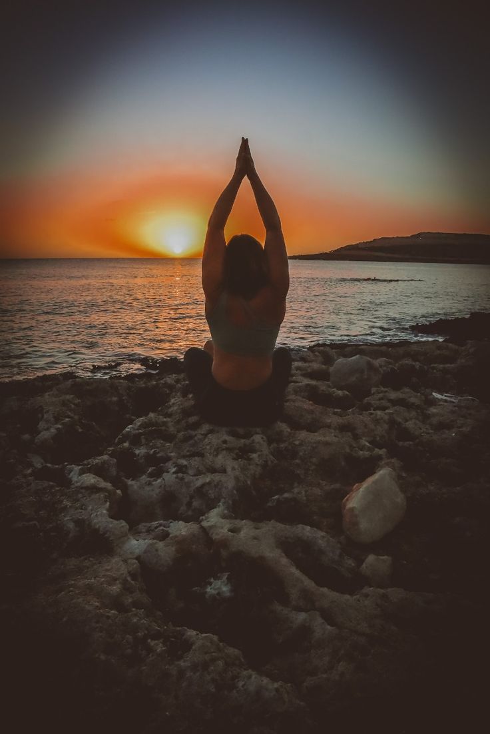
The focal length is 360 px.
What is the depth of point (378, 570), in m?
2.30
